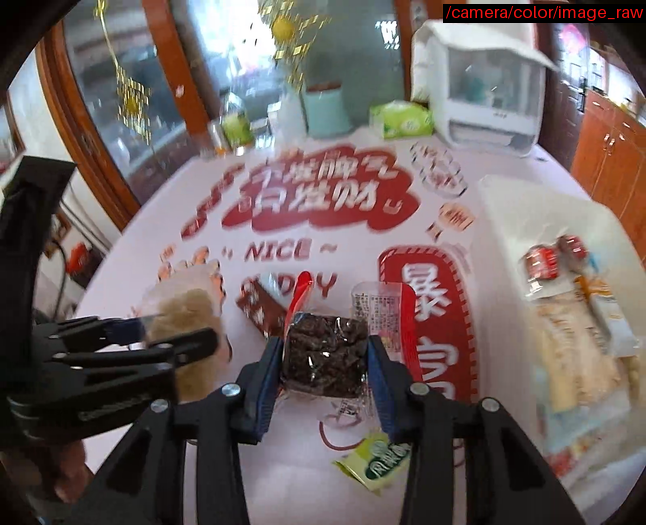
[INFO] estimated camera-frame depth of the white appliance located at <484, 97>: 30.3 cm
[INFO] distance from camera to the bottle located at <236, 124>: 51.9 cm
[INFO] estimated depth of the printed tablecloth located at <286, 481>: 14.8 cm
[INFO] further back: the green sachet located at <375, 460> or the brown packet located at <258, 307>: the brown packet
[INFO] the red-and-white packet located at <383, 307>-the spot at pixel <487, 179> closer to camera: the red-and-white packet located at <383, 307>
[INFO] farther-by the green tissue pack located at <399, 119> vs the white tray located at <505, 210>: 21.4 cm
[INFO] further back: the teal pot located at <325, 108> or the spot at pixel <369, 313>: the teal pot located at <325, 108>
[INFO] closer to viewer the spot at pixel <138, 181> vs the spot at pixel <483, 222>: the spot at pixel <483, 222>
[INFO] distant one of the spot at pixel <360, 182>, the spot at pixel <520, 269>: the spot at pixel <360, 182>
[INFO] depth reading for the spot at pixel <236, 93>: 52.2 cm
